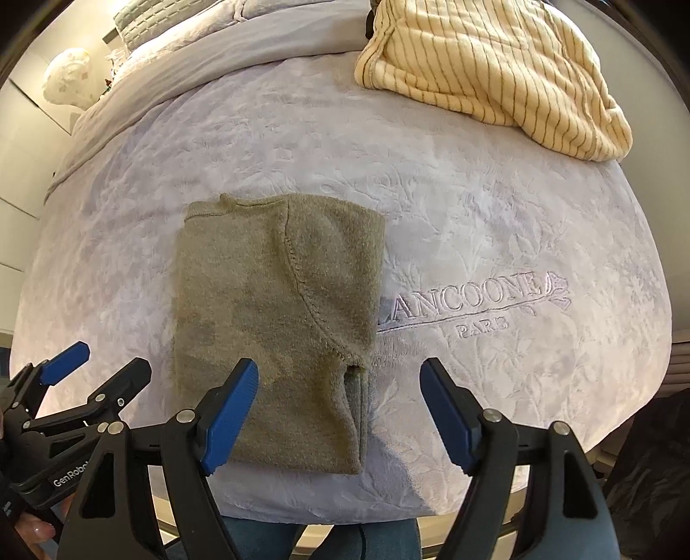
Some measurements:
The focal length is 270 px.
Question: Is it pixel (355,487) or the lavender bed cover at (496,216) that's closer to the camera?
Answer: pixel (355,487)

Question: What's the 3D distance the folded olive-grey knitted garment at (268,323) to pixel (353,318)? Roughly is fine. Write numbers in words.
Answer: eight centimetres

Question: How far is the folded olive-grey knitted garment at (268,323) from me, looking through this camera? Roughly is fine. Write numbers in words.
Answer: twenty-three centimetres

